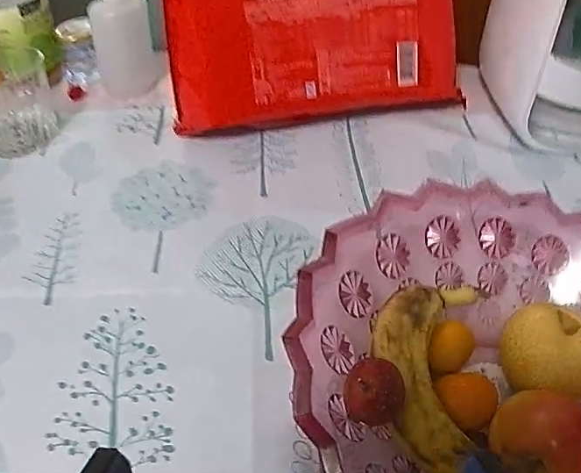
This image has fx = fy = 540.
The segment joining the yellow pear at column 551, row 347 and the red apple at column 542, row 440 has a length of 6 cm.
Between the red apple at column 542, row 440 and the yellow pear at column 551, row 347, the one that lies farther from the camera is the yellow pear.
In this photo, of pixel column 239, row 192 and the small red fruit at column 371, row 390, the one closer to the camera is the small red fruit at column 371, row 390.
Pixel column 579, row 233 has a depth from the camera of 35 cm.
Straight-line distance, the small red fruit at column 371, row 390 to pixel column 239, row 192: 24 cm.
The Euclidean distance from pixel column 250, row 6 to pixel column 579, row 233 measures 32 cm.
